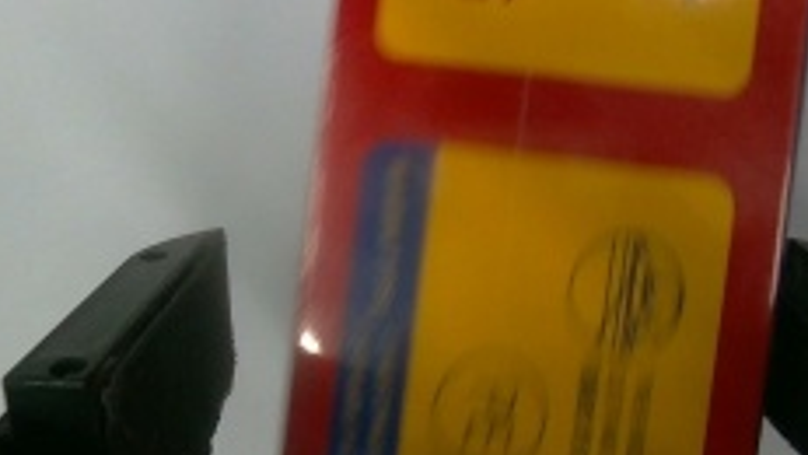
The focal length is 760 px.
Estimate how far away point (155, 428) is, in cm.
7.5
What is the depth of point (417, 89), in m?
0.07
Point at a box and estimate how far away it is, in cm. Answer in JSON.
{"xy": [550, 180], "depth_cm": 7.3}
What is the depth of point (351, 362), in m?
0.07
